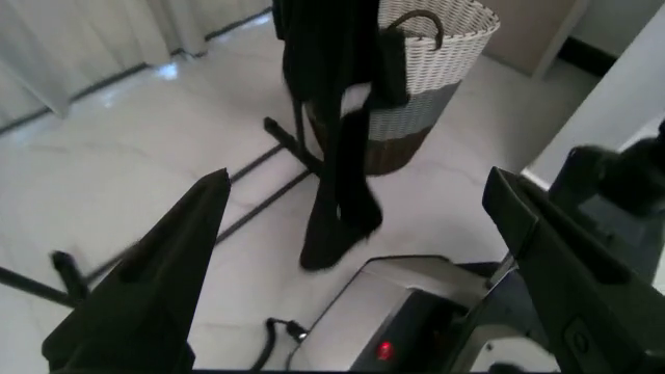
Query: how far is the spot at pixel (406, 249) from the spot at pixel (167, 155) in real life
Give it in cm. Number only.
Result: 82.3
Query: What distance is the spot at pixel (267, 260) from the camera at in cm? Number only.
Result: 91.9
Query: How far is the spot at pixel (167, 155) beyond the spot at pixel (406, 249) as seen from the camera in cm? Number only.
Result: 17.4
